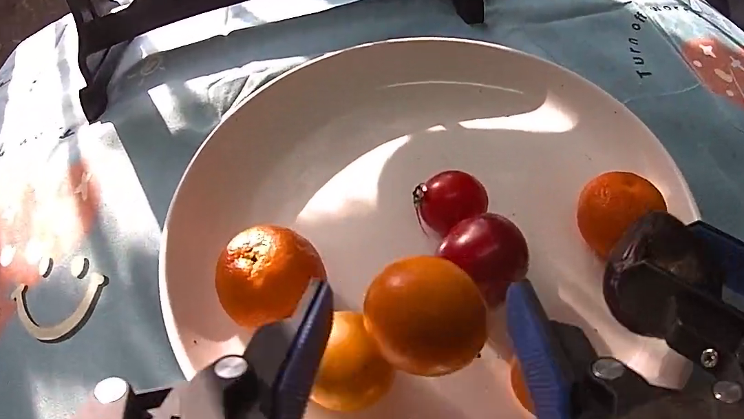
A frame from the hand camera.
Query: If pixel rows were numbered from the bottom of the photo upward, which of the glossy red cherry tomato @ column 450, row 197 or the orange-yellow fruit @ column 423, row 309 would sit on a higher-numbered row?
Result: the glossy red cherry tomato
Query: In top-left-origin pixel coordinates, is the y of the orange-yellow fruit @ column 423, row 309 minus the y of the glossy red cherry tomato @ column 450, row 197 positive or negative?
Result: positive
